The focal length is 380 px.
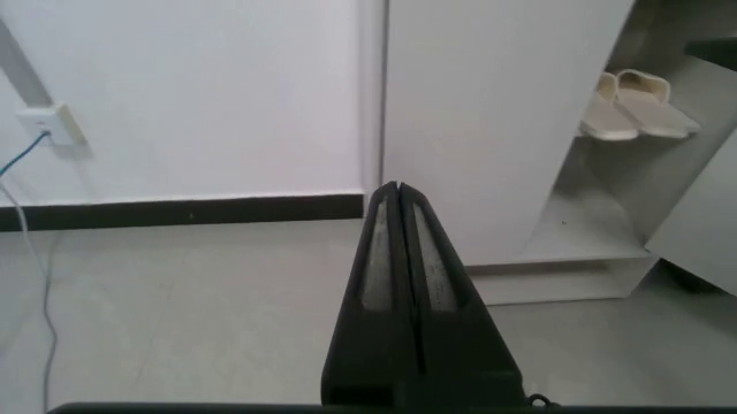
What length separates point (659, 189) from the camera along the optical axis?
539mm

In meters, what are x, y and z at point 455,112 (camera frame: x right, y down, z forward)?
(0.095, -0.101, 0.378)

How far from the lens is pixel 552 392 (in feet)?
1.807

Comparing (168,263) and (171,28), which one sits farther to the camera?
(168,263)

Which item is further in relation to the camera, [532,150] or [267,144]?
[267,144]

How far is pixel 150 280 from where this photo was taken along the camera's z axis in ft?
2.181

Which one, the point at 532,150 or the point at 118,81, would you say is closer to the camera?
the point at 532,150

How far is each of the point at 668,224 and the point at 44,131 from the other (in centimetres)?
94.5

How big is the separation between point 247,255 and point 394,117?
44.3cm

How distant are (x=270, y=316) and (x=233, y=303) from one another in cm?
7.1

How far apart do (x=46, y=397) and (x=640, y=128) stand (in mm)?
887

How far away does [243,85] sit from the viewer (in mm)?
583

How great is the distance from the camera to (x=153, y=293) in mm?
648

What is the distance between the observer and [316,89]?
1.951ft

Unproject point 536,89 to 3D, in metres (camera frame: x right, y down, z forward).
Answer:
(0.173, -0.122, 0.368)

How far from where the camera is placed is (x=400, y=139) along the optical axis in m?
0.394

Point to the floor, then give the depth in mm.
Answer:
(173, 311), 627 mm

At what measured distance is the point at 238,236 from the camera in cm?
73.2
